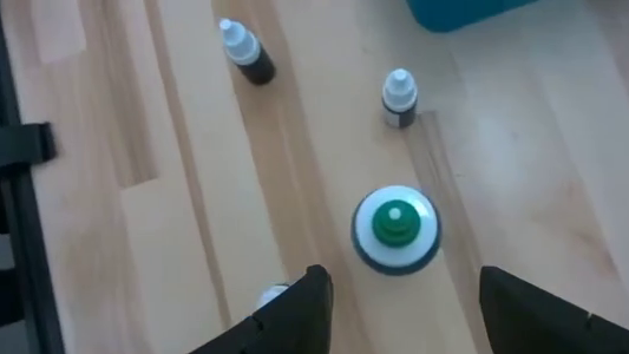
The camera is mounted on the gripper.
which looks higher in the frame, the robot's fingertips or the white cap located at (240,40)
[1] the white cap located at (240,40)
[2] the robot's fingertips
[1] the white cap located at (240,40)
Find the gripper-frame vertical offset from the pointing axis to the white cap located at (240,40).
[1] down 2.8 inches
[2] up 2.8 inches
[2] up 2.8 inches
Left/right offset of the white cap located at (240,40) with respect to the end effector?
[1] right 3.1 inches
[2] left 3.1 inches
[2] left 3.1 inches
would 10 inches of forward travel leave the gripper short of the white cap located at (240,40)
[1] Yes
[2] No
[2] No
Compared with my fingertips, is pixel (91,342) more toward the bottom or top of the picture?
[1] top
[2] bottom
[2] bottom
